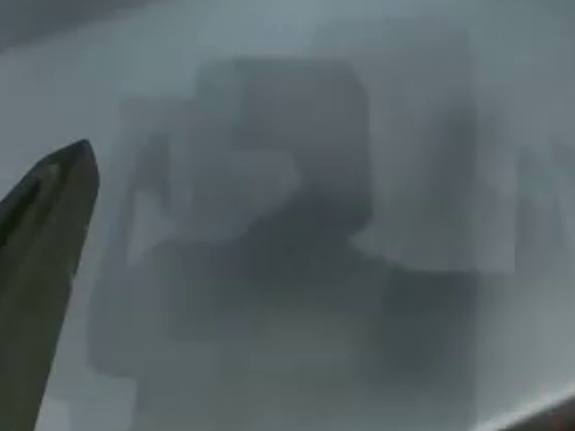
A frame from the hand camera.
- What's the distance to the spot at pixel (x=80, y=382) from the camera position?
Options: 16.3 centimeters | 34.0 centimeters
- 16.3 centimeters
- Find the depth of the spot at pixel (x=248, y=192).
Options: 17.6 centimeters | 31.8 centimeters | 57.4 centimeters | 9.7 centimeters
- 17.6 centimeters
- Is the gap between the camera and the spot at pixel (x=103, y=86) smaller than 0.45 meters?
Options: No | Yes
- Yes
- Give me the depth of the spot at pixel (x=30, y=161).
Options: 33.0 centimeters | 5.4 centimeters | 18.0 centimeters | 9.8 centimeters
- 18.0 centimeters
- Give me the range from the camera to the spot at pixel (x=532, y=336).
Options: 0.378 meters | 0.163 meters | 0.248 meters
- 0.163 meters
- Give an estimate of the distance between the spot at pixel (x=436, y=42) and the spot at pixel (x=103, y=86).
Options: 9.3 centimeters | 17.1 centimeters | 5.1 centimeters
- 9.3 centimeters
